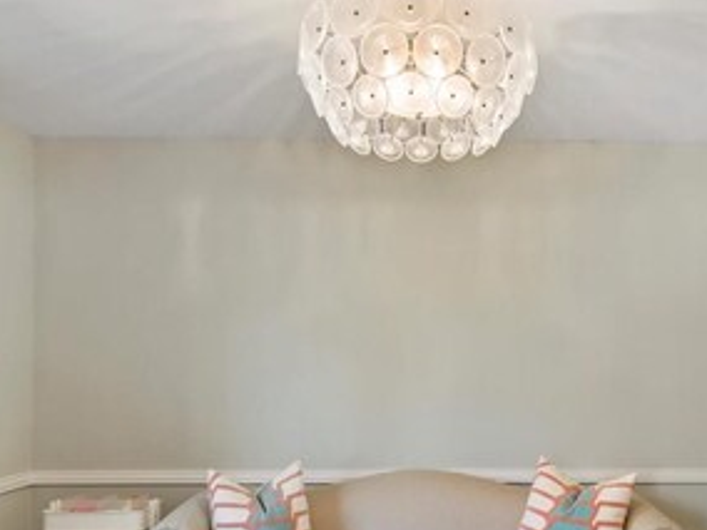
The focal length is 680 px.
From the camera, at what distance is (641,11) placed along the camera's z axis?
2211 mm

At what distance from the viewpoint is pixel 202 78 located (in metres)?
2.87

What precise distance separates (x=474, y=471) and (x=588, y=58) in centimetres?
185

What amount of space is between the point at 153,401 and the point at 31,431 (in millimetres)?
595

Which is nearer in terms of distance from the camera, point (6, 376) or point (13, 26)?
point (13, 26)

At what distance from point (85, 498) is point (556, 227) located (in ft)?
8.39

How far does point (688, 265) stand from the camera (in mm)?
3211

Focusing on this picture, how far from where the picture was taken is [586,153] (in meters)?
3.35

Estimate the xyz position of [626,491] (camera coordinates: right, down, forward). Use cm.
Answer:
(116, 96, 267)

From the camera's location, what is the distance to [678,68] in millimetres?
2571

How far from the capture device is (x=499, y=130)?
1924mm

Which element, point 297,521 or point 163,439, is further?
point 163,439

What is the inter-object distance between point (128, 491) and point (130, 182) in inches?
58.8

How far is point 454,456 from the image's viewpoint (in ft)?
10.4

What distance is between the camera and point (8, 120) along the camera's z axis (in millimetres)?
3445

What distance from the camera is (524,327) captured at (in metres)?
3.24

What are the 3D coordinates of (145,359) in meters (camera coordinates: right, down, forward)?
(-0.99, 0.49, 3.43)

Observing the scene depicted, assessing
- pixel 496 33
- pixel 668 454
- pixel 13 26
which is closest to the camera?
pixel 496 33

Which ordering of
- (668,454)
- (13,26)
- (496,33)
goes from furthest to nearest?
(668,454)
(13,26)
(496,33)

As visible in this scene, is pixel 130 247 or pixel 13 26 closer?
pixel 13 26

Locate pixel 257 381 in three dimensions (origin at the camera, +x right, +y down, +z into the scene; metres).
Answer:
(-0.45, 0.59, 3.35)

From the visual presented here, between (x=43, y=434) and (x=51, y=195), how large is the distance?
1.15 meters

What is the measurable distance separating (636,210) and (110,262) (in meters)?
2.56
